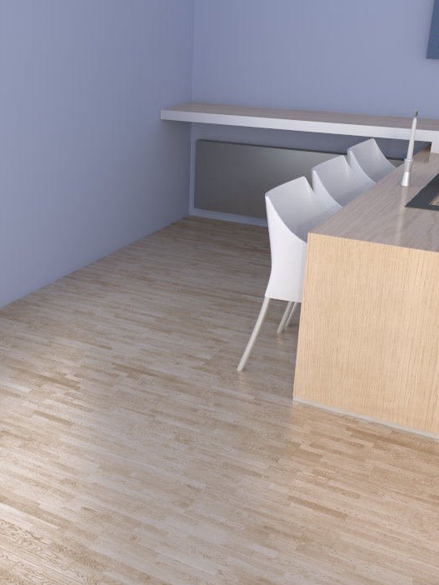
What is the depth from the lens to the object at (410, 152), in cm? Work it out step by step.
Opposite edges: (416, 109), (406, 186)
True span across the line of sight ≈ 35.7 cm
Apparent span = sqrt((416 - 406)^2 + (186 - 109)^2) = 78 px
Focal length ≈ 740 px
Depth = focal length * true span / apparent span = 740 * 35.7 / 78 = 338.7 cm
